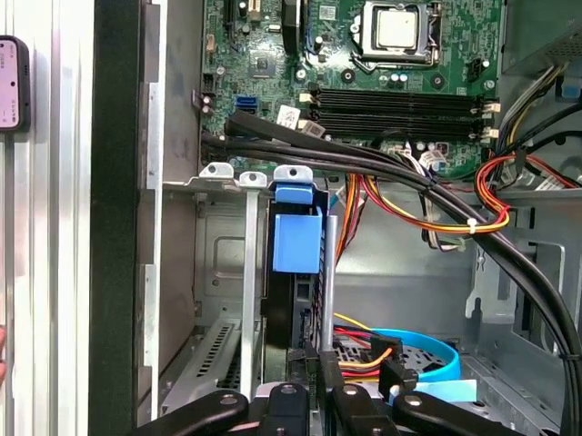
The distance between the lens and the disk near <297, 240> is six inches.
The estimated depth of pixel <526, 236> from the camera is ten inches.
From the viewpoint of this photo, pixel <152, 154> is six inches away.
The actual distance between pixel <498, 171> and the disk near <297, 240> is close to eight inches.
The distance between the lens and pixel <436, 397> is four inches.
Pixel <498, 171> is at a depth of eleven inches.
Of pixel <110, 211> and pixel <275, 280>, the one with the larger depth is pixel <275, 280>.
